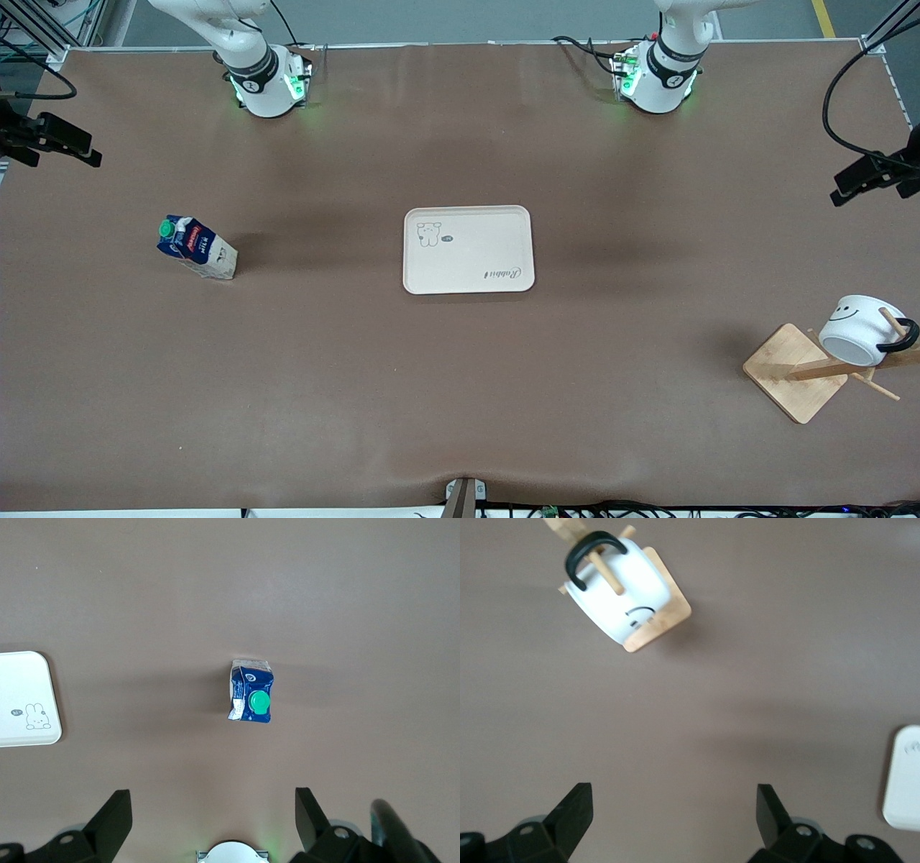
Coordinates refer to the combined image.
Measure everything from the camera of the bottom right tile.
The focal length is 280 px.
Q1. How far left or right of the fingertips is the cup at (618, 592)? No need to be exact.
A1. Left by 6 cm.

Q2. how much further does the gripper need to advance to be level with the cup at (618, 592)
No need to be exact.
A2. ~10 cm.

